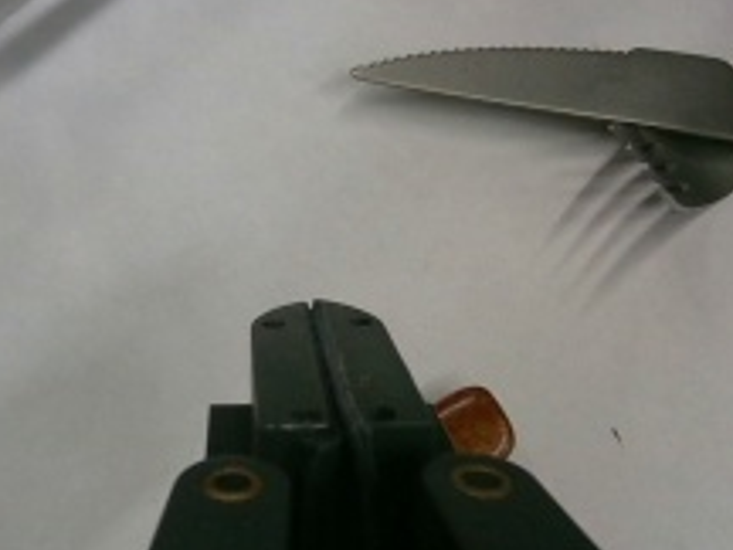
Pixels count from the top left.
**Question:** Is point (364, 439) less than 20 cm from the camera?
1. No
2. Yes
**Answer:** 2.

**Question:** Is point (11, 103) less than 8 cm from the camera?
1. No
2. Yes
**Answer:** 1.

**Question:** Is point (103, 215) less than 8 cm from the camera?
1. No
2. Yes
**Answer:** 1.

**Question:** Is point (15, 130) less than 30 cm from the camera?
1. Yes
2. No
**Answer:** 1.

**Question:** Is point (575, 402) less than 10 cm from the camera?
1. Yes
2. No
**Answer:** 2.

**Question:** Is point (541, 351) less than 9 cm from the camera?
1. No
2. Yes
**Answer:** 1.

